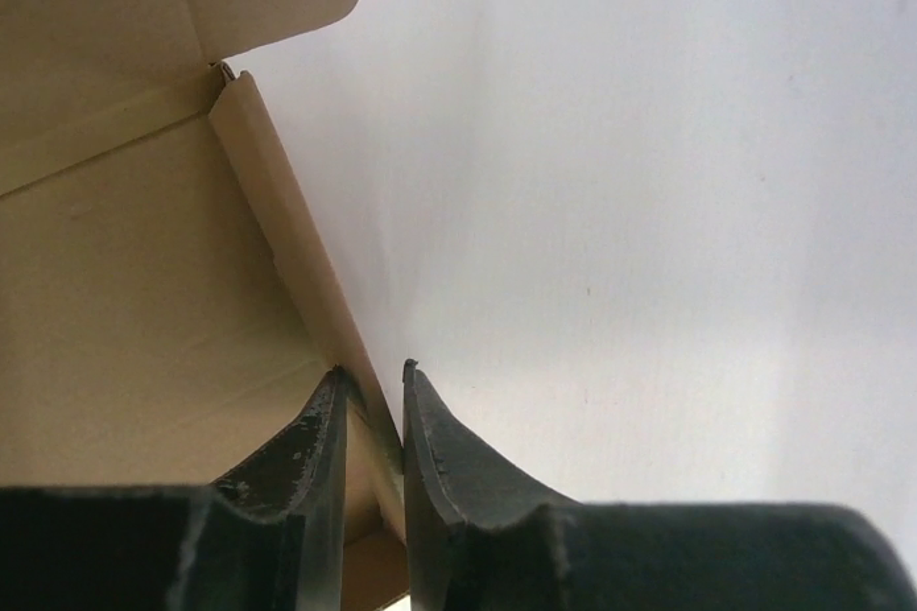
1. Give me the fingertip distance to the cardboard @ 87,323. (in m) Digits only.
0.075
